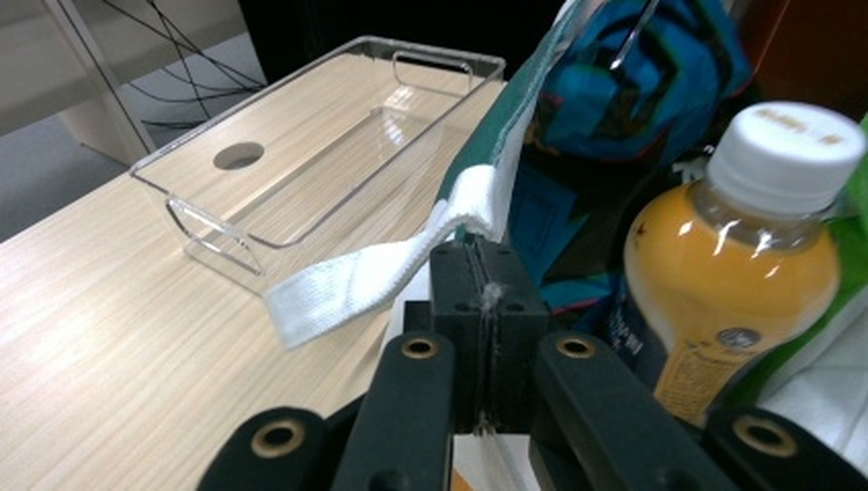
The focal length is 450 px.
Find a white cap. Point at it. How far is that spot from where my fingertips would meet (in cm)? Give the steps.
Where the fingertips would meet: at (471, 275), depth ≈ 11.4 cm
White cap: at (791, 148), depth ≈ 10.8 cm
Ahead = object depth - fingertip depth = 10.8 - 11.4 = -0.6 cm
Right of the fingertips ≈ 7.8 cm
Down from the fingertips ≈ -3.1 cm
Straight-line distance = √(ahead² + right² + down²) = √((-0.6)² + 7.8² + (-3.1)²) = 8.4 cm
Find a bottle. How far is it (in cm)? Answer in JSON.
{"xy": [731, 260], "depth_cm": 12.5}
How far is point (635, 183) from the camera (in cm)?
18.3
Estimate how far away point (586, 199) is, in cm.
19.1
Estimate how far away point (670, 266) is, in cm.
13.2
